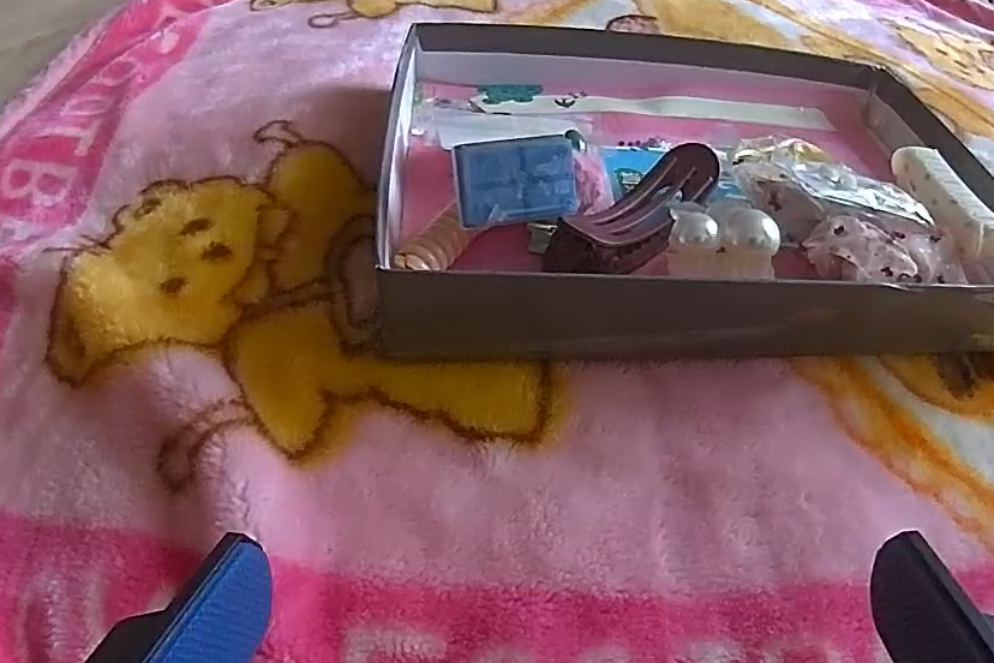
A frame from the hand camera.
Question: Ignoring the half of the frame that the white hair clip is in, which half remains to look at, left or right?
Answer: Left.

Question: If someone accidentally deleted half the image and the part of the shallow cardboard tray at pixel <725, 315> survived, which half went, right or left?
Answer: Left.

